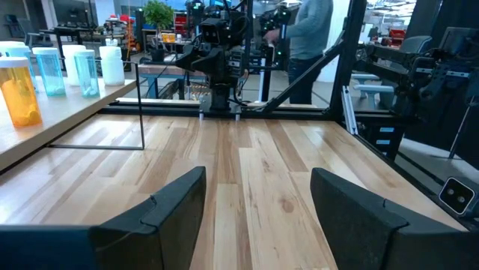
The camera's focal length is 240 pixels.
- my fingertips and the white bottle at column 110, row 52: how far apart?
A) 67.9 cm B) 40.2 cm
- B
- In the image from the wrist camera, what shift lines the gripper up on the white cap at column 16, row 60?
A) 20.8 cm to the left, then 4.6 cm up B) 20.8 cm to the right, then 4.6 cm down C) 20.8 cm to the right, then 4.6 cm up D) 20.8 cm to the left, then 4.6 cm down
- A
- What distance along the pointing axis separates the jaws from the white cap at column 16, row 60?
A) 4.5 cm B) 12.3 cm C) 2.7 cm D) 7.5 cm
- B
